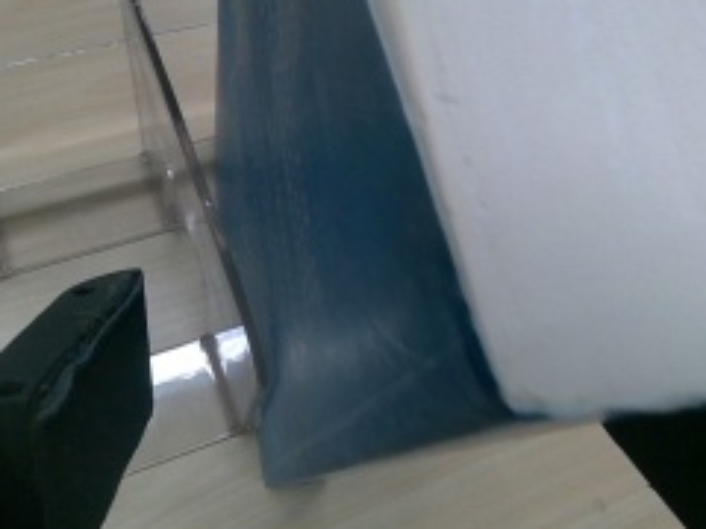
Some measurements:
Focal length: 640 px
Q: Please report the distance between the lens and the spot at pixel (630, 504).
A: 11.8 in
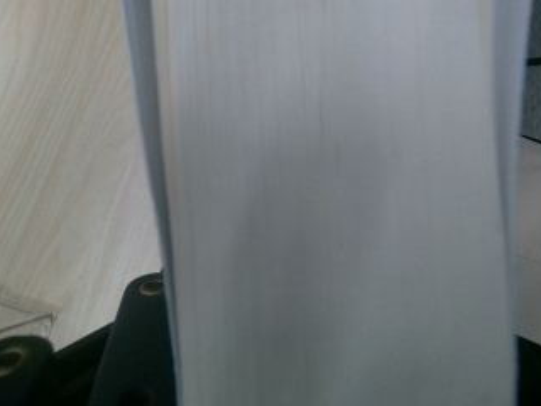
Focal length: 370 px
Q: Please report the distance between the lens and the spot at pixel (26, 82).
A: 11.9 in
